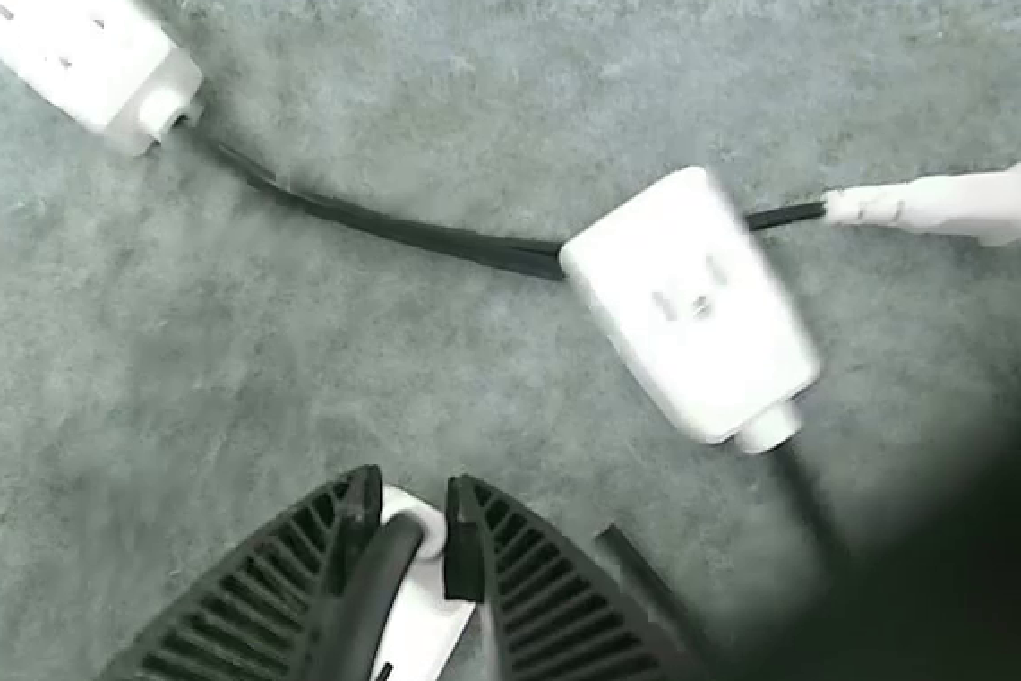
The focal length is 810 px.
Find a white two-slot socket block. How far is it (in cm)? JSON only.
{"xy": [79, 31], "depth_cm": 18.4}
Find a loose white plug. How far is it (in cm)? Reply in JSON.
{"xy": [930, 205], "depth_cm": 16.7}
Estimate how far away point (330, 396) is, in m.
0.183
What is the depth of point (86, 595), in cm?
17.8
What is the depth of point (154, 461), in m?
0.183
